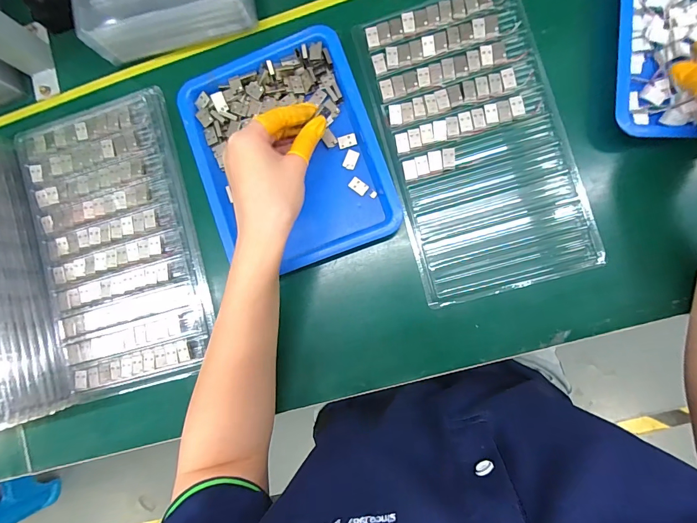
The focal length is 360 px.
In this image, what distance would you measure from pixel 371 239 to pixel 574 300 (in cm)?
19.8

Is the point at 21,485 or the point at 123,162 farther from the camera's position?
the point at 21,485

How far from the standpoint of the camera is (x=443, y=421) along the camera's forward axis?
0.837 ft

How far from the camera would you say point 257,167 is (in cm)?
27.2

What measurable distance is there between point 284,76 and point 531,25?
24.4 centimetres

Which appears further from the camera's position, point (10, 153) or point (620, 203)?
point (10, 153)

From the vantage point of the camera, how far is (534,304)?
343mm

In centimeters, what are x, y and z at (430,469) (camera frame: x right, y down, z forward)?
(4.9, 12.5, 21.8)

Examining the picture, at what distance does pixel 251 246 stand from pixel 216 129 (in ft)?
0.54

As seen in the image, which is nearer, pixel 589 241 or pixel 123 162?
pixel 589 241

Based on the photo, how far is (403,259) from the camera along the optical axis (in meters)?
0.36

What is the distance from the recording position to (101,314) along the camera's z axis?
377mm

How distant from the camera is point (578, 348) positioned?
108.2 centimetres

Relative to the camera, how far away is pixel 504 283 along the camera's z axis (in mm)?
345

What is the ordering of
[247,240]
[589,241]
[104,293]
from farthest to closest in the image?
[104,293]
[589,241]
[247,240]

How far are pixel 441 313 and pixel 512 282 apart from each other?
0.07m

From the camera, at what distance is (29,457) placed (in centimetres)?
40.1

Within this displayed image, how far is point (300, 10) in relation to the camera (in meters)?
0.39

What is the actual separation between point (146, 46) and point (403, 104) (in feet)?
0.91

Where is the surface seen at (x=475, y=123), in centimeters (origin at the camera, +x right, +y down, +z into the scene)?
(12.1, -13.2, 34.7)

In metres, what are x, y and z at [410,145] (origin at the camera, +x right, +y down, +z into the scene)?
(0.061, -0.113, 0.355)

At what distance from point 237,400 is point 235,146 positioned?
204 millimetres

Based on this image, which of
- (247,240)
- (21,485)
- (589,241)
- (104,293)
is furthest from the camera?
(21,485)
